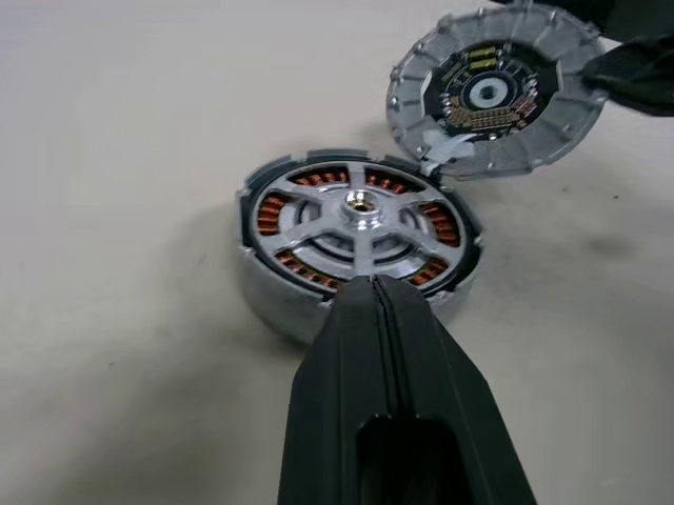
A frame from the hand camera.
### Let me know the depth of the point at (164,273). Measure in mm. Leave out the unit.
178

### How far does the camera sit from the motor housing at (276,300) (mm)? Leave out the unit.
150

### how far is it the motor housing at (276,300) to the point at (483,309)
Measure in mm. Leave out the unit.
91

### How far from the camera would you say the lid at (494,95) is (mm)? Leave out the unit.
178

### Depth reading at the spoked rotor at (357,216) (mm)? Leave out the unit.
165

